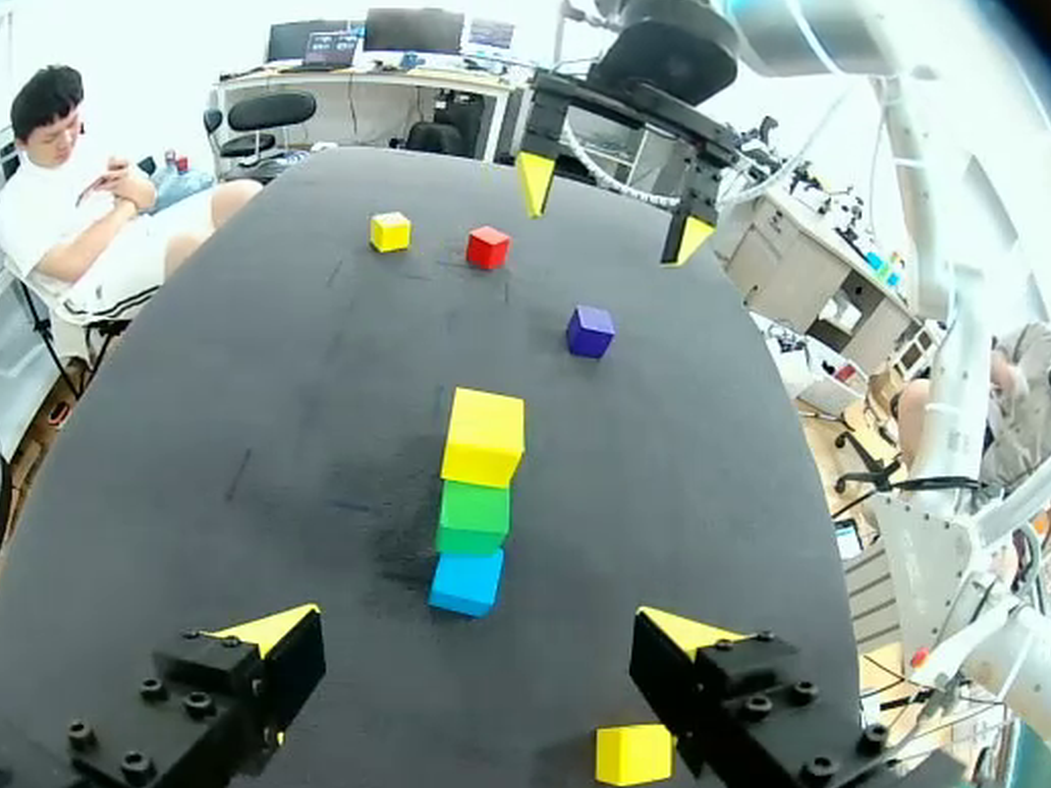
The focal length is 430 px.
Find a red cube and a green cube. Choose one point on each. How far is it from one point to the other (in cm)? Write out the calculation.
Red cube: pixel (489, 245), depth ≈ 37.5 cm
Green cube: pixel (477, 510), depth ≈ 19.0 cm
Offset across the image ≈ 22.7 cm
Depth offset = 37.5 - 19.0 = 18.5 cm
Total distance = √(offset across the image² + depth offset²) = √(22.7² + 18.5²) = 29.3 cm
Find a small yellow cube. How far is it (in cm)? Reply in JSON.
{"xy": [390, 229], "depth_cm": 37.0}
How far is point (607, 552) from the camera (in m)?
0.255
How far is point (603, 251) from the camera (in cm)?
47.2
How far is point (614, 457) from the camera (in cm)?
29.6
